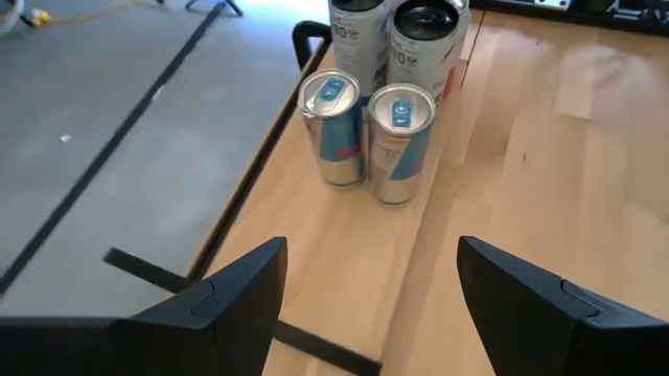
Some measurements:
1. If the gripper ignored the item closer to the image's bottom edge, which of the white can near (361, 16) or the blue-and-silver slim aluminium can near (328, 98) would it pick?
the white can
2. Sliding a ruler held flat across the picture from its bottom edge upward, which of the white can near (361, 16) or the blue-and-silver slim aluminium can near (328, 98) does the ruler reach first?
the blue-and-silver slim aluminium can
